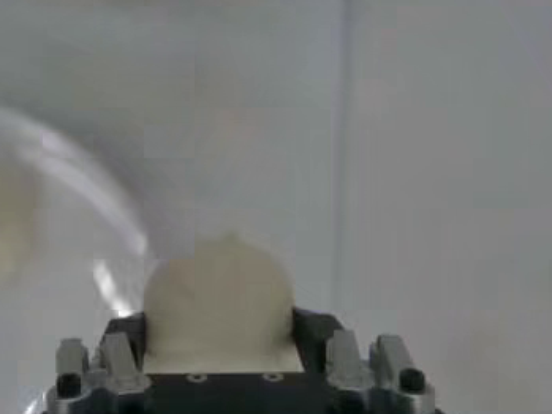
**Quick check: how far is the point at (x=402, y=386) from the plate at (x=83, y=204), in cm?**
25.9cm

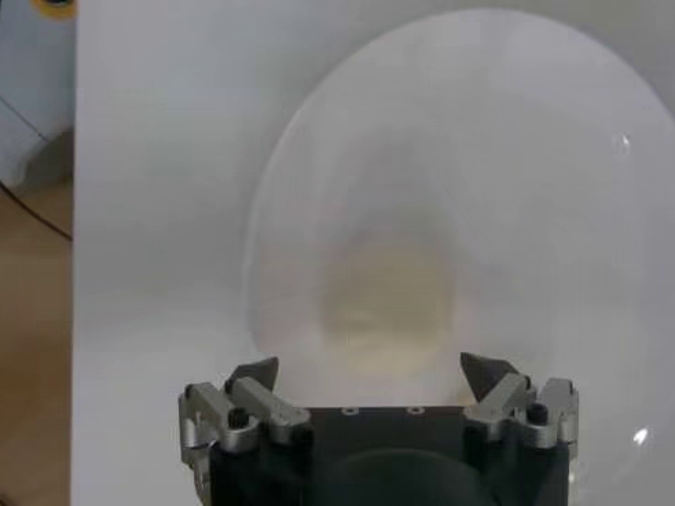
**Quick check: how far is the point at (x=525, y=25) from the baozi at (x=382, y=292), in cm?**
17.9cm

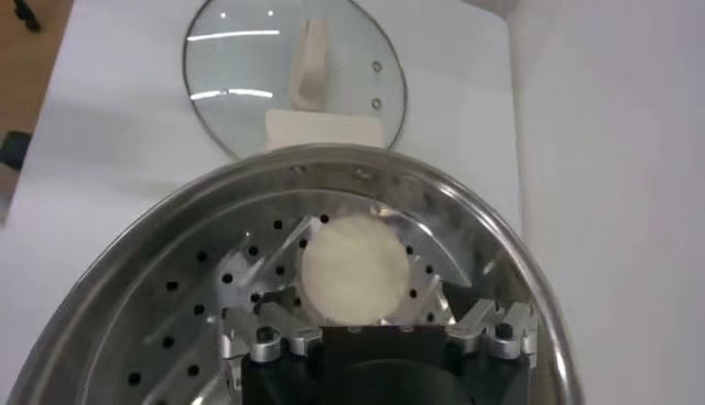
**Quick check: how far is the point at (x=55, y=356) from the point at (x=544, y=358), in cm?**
26.6cm

